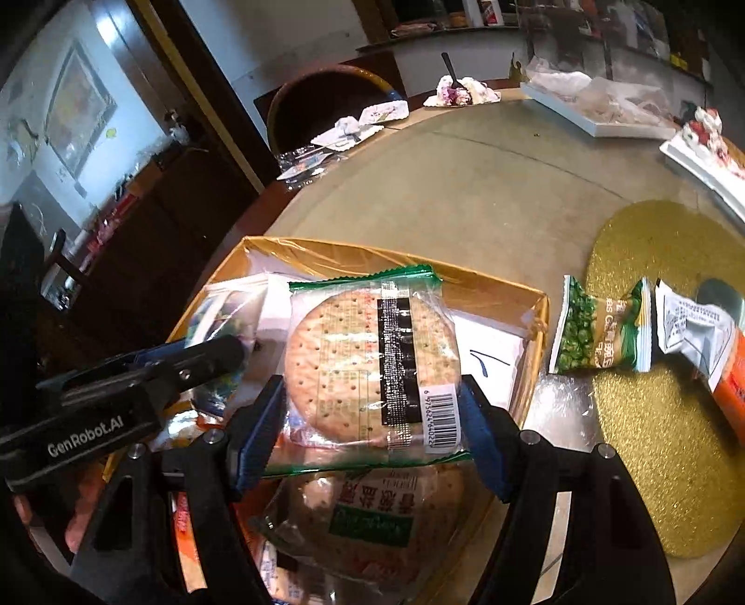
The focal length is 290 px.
The z-distance from the camera to the cracker packet @ (371, 352) is 115 mm.
The span of the cracker packet @ (371, 352) from edge to edge is 72 mm.
The camera depth at the green pea packet @ (599, 332) is 110 mm.
